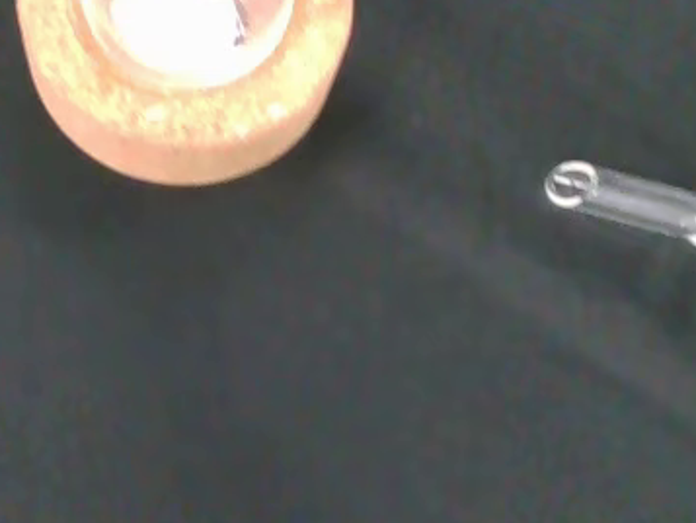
* **the spot at column 258, row 371 depth (from camera):** 28 centimeters
* **est. distance the spot at column 544, row 114 to the spot at column 624, row 217:** 3 centimeters
* **direct distance the spot at column 424, row 477–the spot at column 646, row 354:** 6 centimeters
* **range the spot at column 271, row 367 to the spot at column 572, row 459:** 8 centimeters
* **camera depth of the spot at column 646, row 354:** 30 centimeters
* **the spot at column 271, row 367 depth (from camera):** 29 centimeters
* **depth to the spot at column 424, row 477:** 29 centimeters
* **depth at the spot at column 572, row 459:** 29 centimeters
